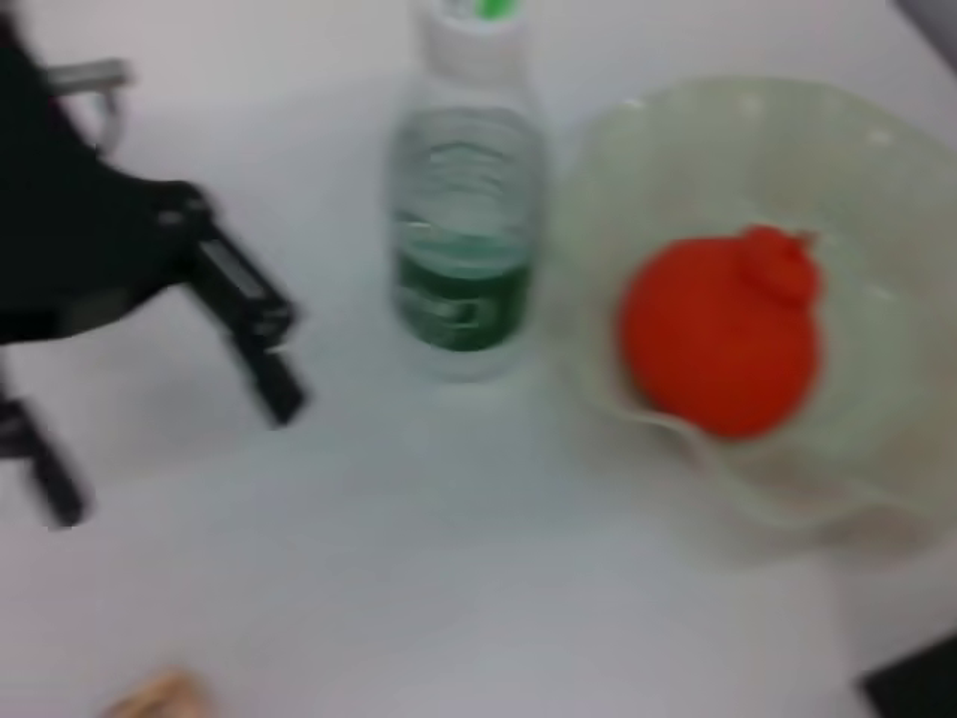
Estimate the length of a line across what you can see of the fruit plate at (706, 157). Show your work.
True size ≈ 20.1 cm
Opposite edges: (753, 78), (753, 515)
Apparent size = 515 - 78 = 437 px
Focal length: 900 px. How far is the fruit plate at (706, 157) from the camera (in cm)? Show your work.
Distance from the camera = focal length * true size / apparent size = 900 * 20.1 / 437 = 41.4 cm
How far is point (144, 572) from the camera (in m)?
0.342
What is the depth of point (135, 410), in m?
0.373
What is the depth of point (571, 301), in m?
0.402
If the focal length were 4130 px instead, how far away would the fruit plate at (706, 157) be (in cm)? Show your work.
Distance from the camera = focal length * true size / apparent size = 4130 * 20.1 / 437 = 190.0 cm
